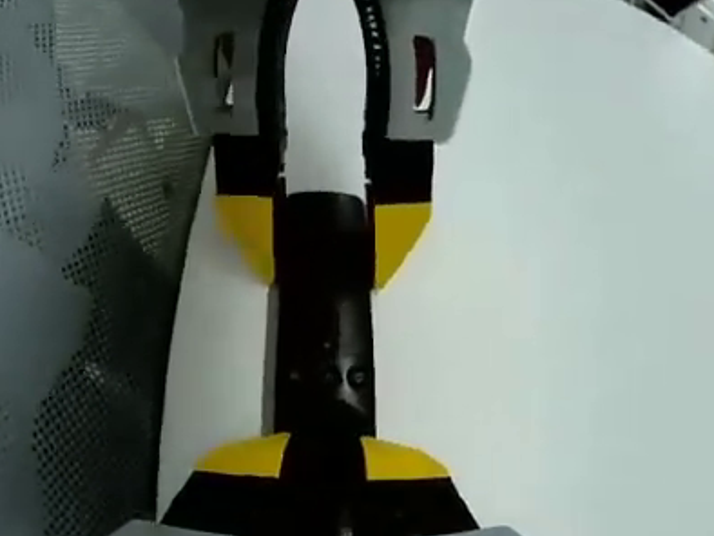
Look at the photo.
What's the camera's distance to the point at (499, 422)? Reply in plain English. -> Looks like 157 millimeters.
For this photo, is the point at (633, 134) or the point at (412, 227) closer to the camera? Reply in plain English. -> The point at (412, 227) is closer.
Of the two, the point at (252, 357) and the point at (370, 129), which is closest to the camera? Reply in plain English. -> That would be the point at (370, 129).
